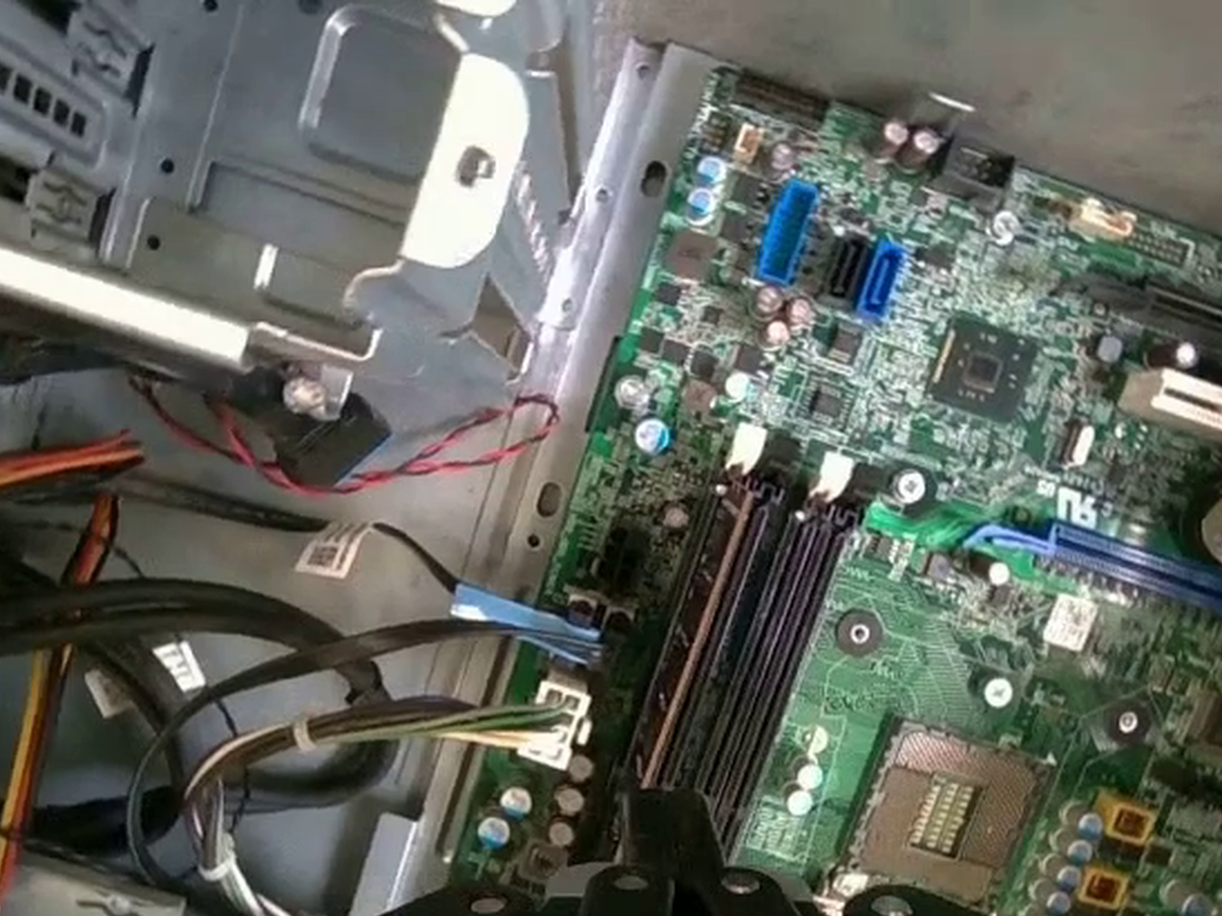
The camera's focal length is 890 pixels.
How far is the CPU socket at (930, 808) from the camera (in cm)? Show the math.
Actual size: about 4.1 cm
Edge pixels: (874, 791), (1019, 836)
Apparent size = sqrt((1019 - 874)^2 + (836 - 791)^2) = 152 px
Depth = focal length * actual size / apparent size = 890 * 4.1 / 152 = 24.0 cm
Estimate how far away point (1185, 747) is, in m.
0.231
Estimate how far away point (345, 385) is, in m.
0.167
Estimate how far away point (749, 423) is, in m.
0.218
